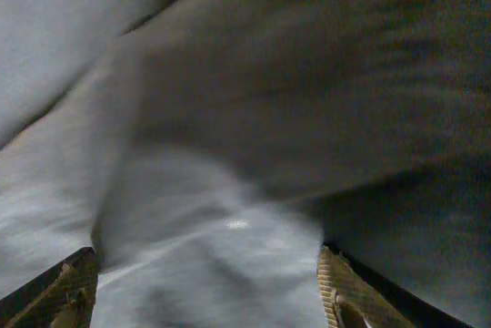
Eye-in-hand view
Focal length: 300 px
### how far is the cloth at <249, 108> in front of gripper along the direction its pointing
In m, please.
0.017 m forward.

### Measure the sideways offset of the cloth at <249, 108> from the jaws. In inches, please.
About 0.5 in to the right, I think.

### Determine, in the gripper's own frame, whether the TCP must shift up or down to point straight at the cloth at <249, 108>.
It's up in the gripper's frame.

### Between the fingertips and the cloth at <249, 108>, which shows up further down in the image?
In the image, the fingertips appear further down.

